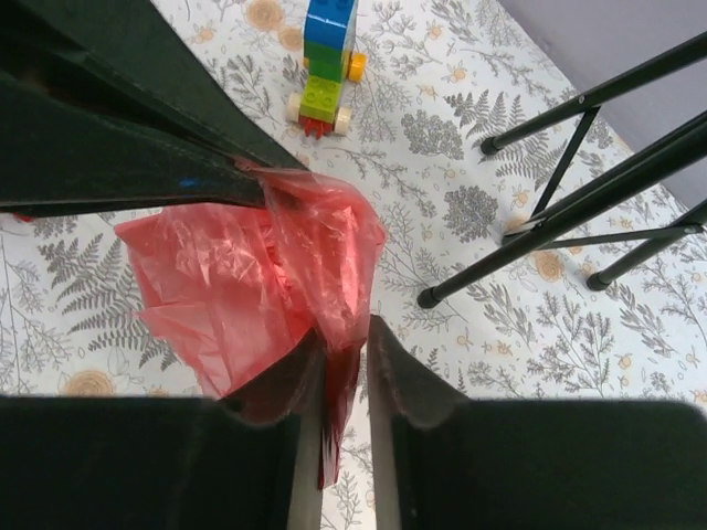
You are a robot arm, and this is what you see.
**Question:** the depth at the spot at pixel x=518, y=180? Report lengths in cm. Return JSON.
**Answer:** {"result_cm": 45.9}

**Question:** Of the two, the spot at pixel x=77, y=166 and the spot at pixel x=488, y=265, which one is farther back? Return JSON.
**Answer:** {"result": "spot at pixel x=488, y=265"}

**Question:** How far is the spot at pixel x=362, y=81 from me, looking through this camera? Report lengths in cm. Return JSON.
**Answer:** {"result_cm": 45.9}

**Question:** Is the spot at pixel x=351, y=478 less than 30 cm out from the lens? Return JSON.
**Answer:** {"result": false}

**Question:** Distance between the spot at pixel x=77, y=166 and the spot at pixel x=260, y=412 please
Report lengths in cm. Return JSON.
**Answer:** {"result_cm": 5.0}

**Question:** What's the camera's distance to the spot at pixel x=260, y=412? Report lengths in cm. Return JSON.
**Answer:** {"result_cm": 7.2}

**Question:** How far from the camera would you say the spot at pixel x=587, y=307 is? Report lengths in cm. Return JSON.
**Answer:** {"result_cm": 43.7}

